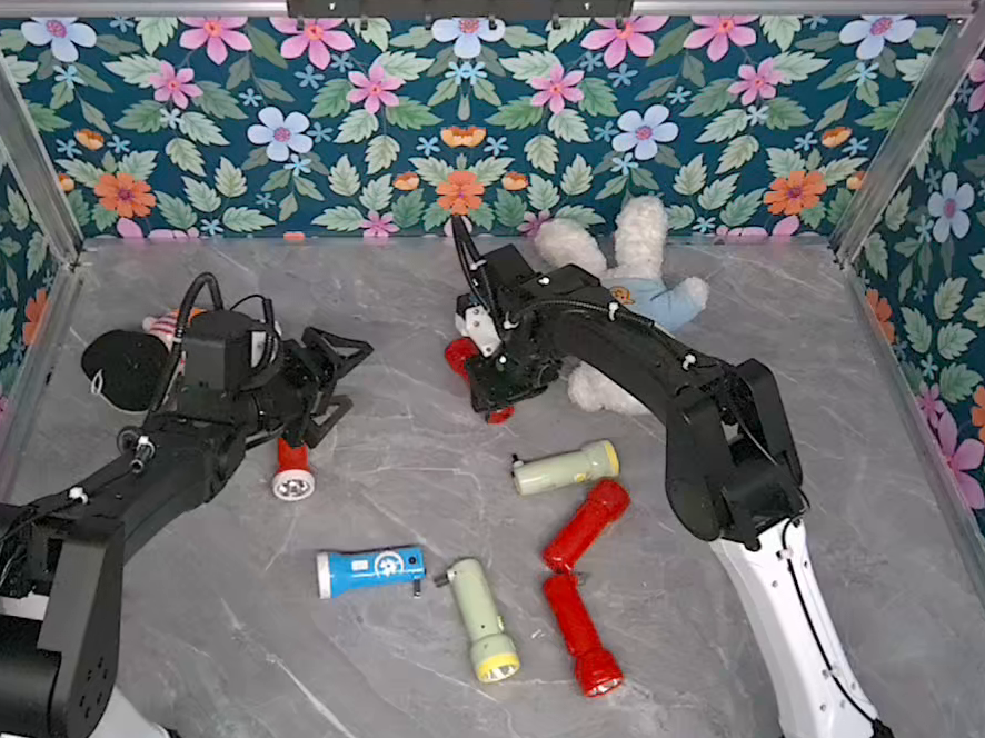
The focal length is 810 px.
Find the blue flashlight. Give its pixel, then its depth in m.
(334, 570), 0.862 m
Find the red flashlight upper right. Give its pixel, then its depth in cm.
(607, 500), 92.6 cm
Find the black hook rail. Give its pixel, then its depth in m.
(361, 7), 0.939 m
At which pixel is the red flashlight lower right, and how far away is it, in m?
(598, 670), 0.814 m
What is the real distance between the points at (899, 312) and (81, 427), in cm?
111.8
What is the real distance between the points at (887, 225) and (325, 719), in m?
1.007
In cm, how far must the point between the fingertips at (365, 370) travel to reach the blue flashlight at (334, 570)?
21.5
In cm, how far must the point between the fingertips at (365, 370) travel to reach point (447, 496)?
19.2
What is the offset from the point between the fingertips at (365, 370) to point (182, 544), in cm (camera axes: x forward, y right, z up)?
3.4, -21.2, -20.2
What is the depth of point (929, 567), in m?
0.915
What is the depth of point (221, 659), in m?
0.858
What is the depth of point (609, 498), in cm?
92.8
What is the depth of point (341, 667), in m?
0.844
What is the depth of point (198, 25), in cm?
99.2
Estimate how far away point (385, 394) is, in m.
1.056
